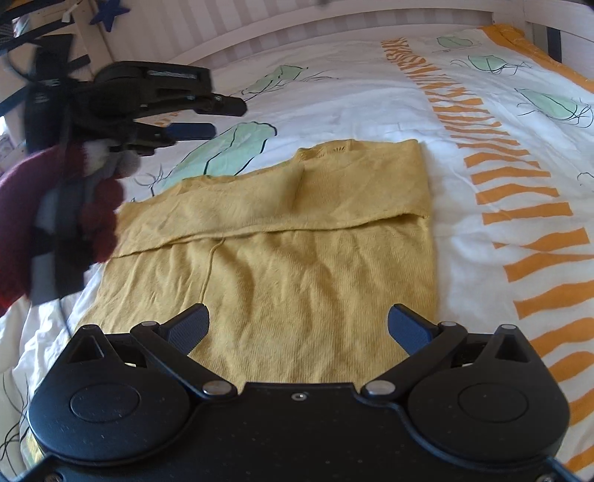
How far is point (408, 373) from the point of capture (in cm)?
6.1

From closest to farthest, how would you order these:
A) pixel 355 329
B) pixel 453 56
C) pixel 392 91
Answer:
pixel 355 329
pixel 392 91
pixel 453 56

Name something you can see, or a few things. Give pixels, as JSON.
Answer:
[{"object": "dark red glove", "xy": [100, 207]}]

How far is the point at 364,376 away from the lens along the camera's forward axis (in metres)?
0.141

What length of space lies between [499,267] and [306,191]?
0.645 feet

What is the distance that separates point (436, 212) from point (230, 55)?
46.83 inches

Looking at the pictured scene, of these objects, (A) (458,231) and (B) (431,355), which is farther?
(A) (458,231)

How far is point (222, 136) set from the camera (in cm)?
54.5

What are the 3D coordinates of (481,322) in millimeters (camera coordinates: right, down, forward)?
(113, 50, 141)

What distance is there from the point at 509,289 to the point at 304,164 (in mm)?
258

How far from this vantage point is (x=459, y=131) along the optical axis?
297 millimetres

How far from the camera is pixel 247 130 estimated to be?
0.515 meters

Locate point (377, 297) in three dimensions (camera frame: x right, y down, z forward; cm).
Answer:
(5.1, 3.7, 17.7)

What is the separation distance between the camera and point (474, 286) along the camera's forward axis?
0.527 feet

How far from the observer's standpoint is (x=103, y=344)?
2.61 inches

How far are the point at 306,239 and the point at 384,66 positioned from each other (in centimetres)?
63.5

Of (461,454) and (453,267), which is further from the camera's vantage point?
(453,267)

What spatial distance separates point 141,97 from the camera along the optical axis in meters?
0.130
